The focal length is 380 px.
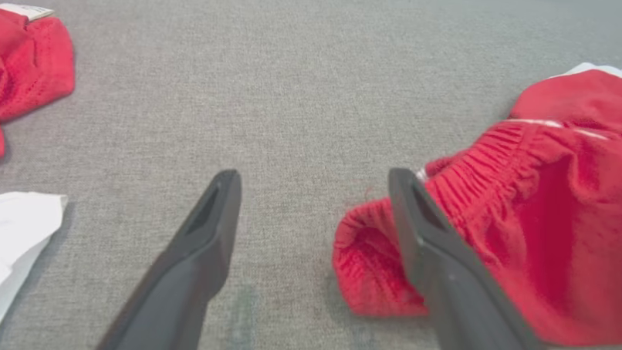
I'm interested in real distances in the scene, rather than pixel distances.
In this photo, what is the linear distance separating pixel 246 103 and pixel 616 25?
410 mm

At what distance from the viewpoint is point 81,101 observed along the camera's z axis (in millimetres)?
215

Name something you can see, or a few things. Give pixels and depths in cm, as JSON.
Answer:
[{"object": "shorts", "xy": [603, 220], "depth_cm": 13.2}]

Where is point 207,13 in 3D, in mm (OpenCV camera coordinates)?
(-80, -125, 289)

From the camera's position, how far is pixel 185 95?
0.225 metres

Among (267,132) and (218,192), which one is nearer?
(218,192)

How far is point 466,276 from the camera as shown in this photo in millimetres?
71

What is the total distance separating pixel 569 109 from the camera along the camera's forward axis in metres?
0.204

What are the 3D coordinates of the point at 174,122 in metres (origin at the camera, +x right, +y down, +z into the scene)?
(-0.075, -0.029, 0.211)

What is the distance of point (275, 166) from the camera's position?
20.1 cm

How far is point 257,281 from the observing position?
166 mm

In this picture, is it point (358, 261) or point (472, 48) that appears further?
point (472, 48)

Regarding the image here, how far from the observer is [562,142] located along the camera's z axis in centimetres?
13.2

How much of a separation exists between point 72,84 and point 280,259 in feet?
0.531

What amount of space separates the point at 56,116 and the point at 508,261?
232 millimetres

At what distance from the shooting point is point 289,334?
0.513ft

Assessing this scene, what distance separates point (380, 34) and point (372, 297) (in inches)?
8.82

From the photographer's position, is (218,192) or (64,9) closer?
(218,192)
